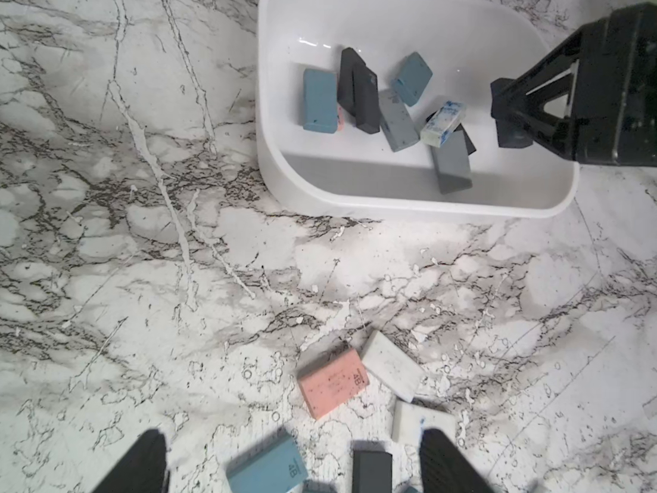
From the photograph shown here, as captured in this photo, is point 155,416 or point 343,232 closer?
point 155,416

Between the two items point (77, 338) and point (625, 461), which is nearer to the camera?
point (77, 338)

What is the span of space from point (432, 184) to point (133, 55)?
243 mm

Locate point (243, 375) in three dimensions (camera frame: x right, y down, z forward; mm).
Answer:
(-54, 75, 250)

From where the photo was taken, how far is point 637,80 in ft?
0.619

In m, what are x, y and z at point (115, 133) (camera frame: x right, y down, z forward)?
(-0.139, -0.069, 0.244)

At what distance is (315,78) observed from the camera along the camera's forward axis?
0.289m

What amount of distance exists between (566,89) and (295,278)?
0.628ft

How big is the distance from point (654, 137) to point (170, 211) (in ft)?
0.840

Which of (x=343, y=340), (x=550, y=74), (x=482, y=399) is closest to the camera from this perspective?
(x=550, y=74)

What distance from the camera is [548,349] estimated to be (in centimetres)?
35.0

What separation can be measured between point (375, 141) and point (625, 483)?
0.321m

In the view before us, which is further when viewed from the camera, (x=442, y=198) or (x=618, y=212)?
(x=618, y=212)

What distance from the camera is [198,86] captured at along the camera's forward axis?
0.272m

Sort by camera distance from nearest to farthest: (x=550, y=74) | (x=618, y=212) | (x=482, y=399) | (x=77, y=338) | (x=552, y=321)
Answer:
(x=77, y=338), (x=550, y=74), (x=482, y=399), (x=552, y=321), (x=618, y=212)

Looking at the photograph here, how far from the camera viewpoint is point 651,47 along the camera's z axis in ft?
0.606

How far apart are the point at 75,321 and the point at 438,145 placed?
0.904 feet

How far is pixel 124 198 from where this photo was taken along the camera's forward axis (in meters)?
0.240

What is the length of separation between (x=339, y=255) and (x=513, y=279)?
15.5 cm

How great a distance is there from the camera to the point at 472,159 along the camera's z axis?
35.8 centimetres

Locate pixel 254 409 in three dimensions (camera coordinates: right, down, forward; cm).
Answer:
(-4.7, 9.4, 25.0)

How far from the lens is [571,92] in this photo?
0.222m

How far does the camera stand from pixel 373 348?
279mm
